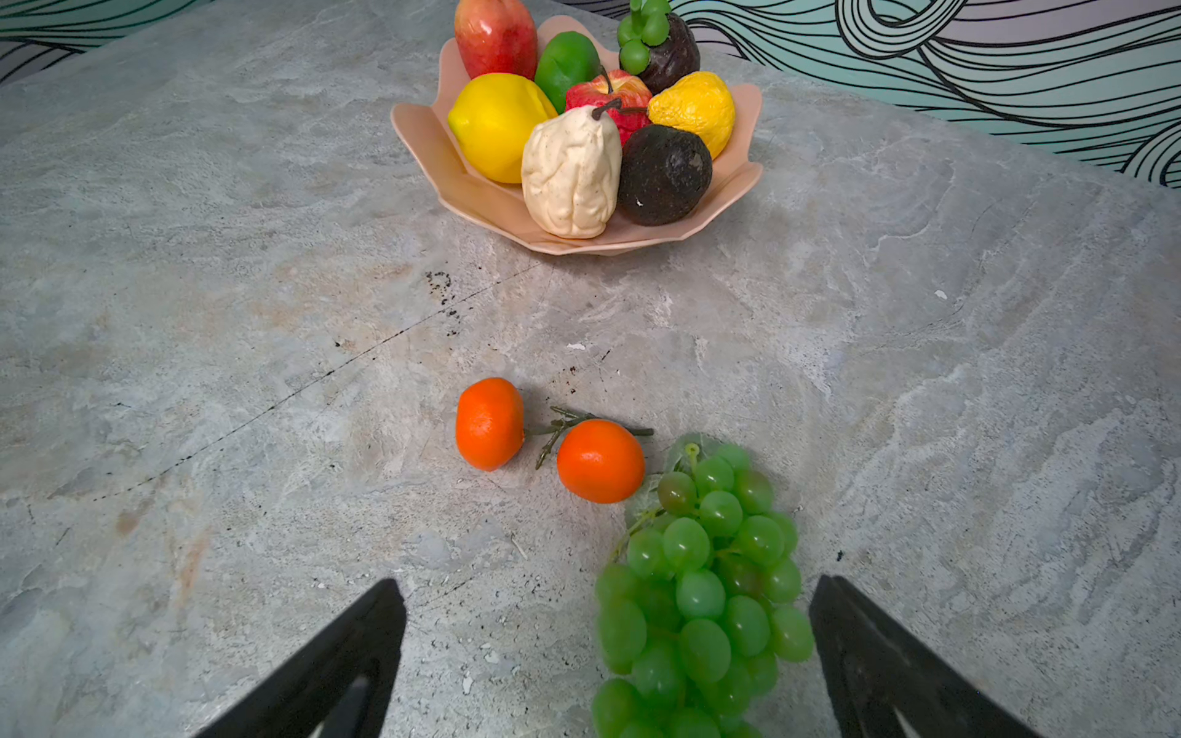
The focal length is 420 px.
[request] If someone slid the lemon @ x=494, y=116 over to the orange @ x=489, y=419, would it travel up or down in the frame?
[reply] down
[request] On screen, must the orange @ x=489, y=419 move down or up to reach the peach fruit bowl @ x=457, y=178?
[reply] up
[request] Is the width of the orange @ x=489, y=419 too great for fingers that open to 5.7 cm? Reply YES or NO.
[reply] NO
